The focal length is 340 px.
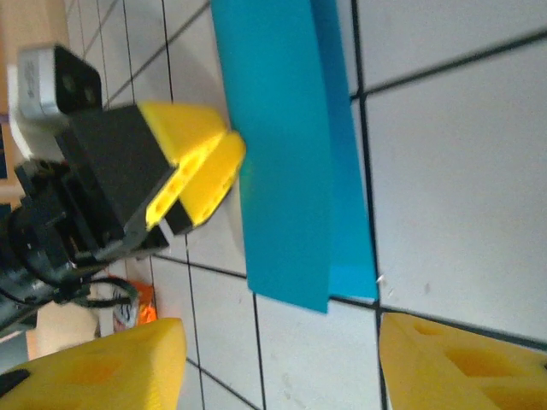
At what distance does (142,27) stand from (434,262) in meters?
0.35

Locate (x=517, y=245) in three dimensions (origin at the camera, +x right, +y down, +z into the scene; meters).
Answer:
(0.083, 0.013, 0.114)

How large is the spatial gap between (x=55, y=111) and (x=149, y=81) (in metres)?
0.17

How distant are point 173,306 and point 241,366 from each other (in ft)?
0.40

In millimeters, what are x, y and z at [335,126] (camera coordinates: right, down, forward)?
(31, -41, 167)

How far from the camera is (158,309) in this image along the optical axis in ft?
1.26

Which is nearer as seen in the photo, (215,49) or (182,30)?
(215,49)

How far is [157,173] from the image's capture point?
14.8 centimetres

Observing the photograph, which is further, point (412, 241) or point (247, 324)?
point (247, 324)

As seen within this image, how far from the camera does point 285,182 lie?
0.620 feet

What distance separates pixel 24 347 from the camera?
0.61 m

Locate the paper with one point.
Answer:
(283, 154)

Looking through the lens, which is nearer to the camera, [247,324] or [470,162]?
[470,162]

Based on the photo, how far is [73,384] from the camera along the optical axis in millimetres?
61

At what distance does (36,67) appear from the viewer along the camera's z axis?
0.613ft

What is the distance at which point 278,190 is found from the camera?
194 mm

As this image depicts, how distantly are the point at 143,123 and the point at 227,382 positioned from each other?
0.22 meters

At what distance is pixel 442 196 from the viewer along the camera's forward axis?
5.18 inches
